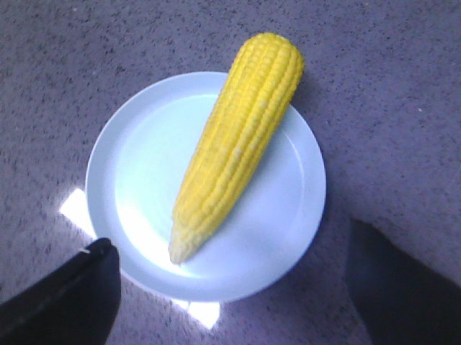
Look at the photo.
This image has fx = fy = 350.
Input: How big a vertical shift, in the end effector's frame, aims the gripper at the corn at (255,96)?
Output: 3.0 cm up in the wrist view.
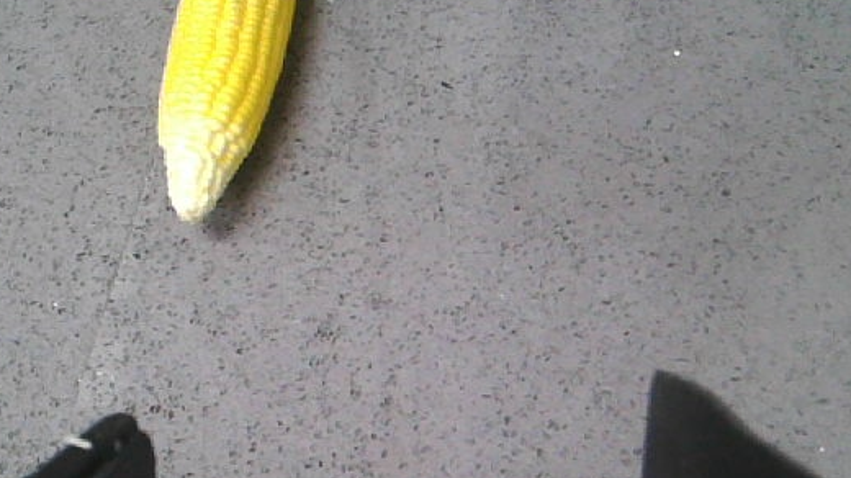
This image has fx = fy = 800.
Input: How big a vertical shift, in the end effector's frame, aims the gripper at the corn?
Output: 3.4 cm up in the wrist view.
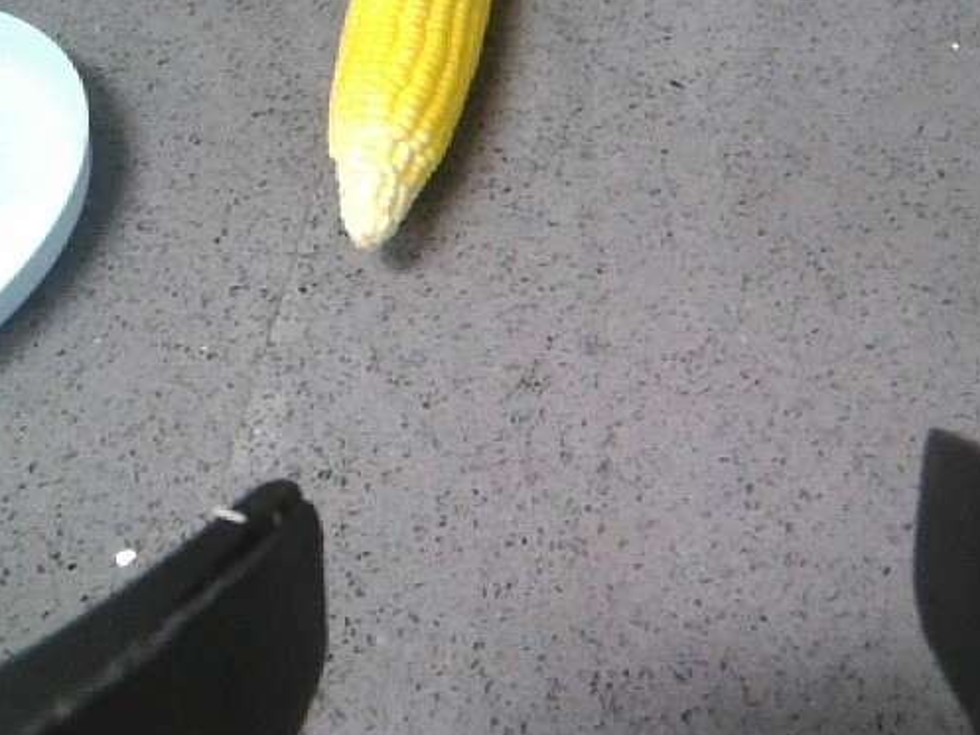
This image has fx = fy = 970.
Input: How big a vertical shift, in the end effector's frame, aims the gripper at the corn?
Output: 3.9 cm up in the wrist view.
